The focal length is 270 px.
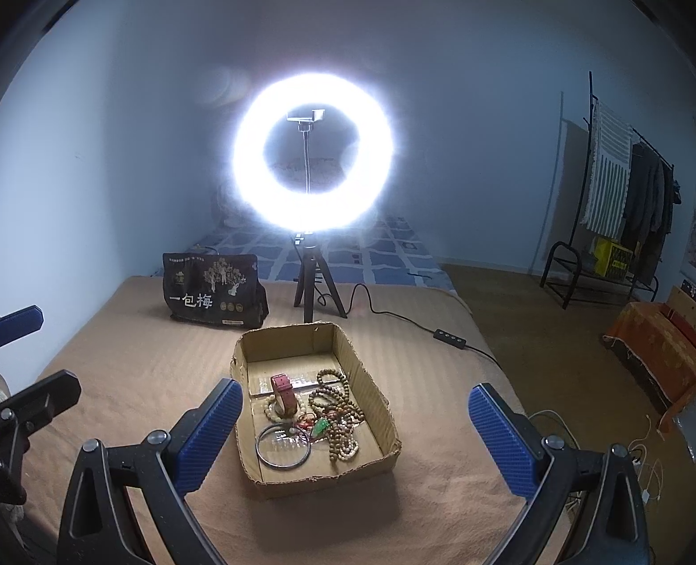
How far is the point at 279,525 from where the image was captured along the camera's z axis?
0.202m

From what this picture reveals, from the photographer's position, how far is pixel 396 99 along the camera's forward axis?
4.595 feet

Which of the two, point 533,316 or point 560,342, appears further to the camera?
point 533,316

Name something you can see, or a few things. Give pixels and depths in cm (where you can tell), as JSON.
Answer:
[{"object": "metal bangle", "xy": [283, 448]}, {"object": "black snack bag", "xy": [215, 288], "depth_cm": 50.9}, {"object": "lit ring light", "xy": [312, 150]}, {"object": "shallow cardboard box", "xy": [373, 392], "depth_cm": 33.4}, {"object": "red-strapped watch", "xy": [283, 392], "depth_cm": 32.0}, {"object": "green pendant", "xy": [321, 426], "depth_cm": 31.4}]

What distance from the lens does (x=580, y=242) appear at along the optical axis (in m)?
1.611

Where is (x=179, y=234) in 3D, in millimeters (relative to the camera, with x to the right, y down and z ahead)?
(-673, -205, 939)

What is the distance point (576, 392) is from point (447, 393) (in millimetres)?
901

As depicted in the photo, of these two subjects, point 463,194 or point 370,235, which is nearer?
point 370,235

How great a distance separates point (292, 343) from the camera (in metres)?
0.449

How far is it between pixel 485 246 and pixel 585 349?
1038mm

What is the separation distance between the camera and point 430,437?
12.68 inches

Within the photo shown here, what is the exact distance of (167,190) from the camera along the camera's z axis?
811 mm

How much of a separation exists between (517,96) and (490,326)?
1.592 m

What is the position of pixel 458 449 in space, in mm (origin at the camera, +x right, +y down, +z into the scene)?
(152, 226, 301)

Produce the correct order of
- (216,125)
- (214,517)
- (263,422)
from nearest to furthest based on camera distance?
(214,517) → (263,422) → (216,125)

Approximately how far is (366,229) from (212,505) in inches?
48.78

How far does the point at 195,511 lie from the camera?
19.2cm

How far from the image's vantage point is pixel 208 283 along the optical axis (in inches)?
20.01
